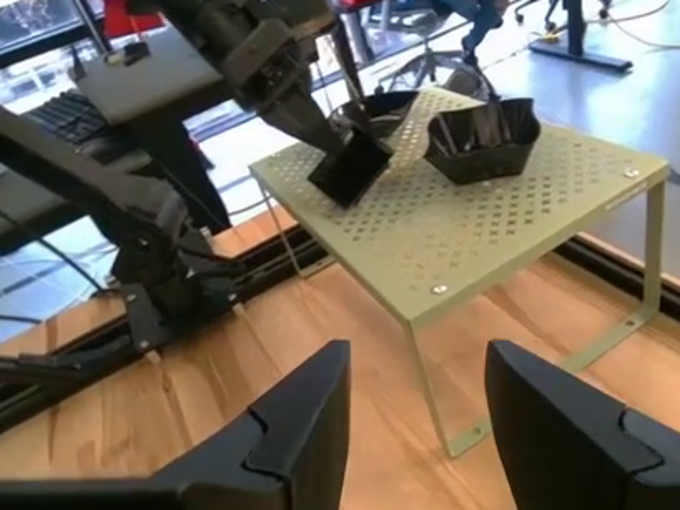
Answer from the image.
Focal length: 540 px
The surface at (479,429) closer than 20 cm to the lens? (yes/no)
no
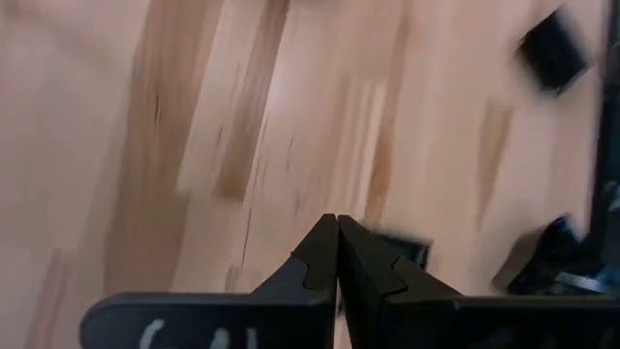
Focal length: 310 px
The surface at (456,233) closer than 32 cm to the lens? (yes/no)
yes
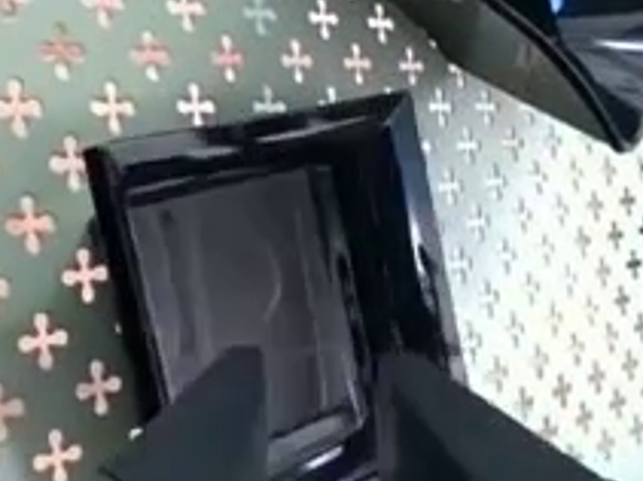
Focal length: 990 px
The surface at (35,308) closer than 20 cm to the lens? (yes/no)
yes
